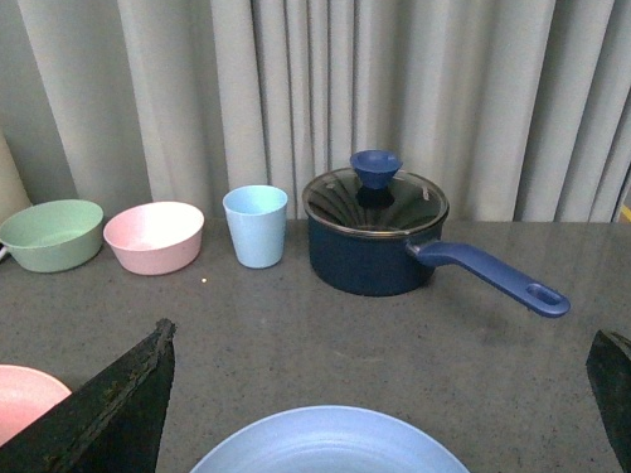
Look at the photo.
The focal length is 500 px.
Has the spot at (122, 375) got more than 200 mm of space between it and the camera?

Nope

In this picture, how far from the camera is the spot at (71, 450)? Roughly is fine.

Approximately 69 mm.

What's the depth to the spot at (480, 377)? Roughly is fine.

That's 457 mm.

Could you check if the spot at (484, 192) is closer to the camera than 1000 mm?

Yep

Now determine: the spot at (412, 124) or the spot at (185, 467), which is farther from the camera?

The spot at (412, 124), I'd say.

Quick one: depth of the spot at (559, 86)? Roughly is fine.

I'd say 610 mm.

